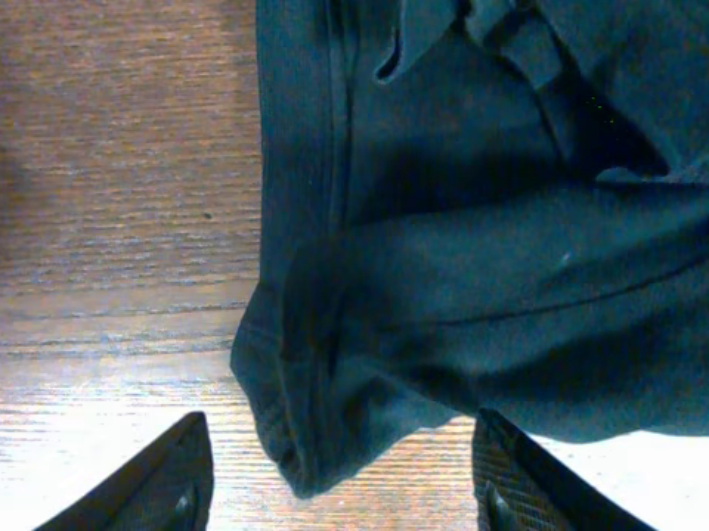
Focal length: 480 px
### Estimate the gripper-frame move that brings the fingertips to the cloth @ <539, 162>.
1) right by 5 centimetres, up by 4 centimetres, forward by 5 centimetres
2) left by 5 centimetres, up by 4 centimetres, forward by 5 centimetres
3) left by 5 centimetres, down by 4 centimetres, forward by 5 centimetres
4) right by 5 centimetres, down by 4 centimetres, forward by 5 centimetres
1

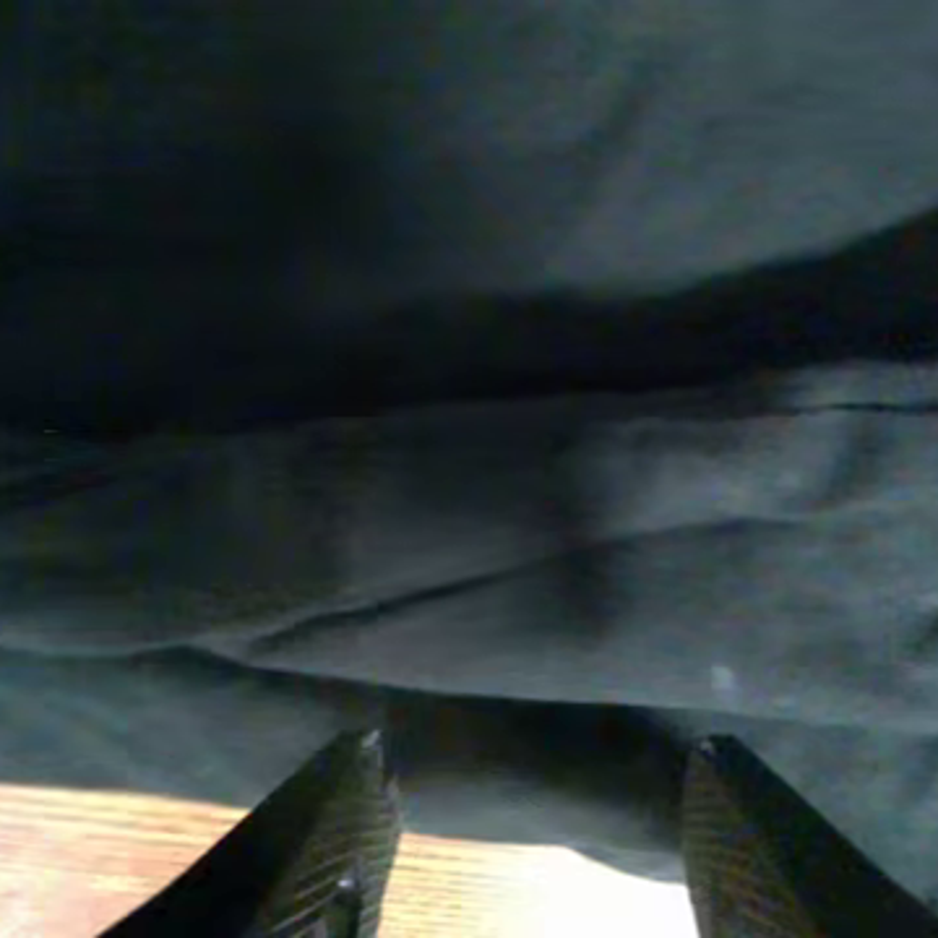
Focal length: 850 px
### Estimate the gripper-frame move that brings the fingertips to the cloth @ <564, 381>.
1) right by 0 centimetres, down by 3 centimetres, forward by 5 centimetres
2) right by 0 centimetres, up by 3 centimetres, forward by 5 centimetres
2

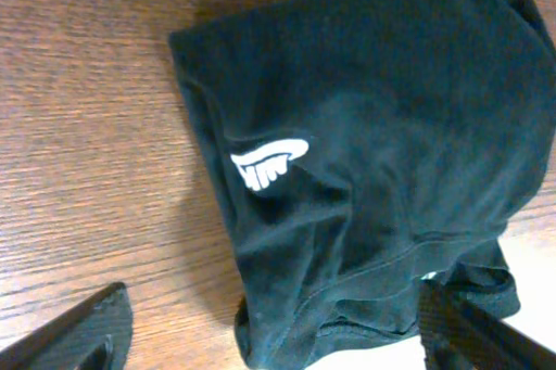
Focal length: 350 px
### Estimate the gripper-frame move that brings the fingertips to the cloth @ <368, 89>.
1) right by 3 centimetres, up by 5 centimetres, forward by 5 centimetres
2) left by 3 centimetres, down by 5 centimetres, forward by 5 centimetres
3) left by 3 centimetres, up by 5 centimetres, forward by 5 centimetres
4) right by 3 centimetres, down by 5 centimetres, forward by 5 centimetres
1

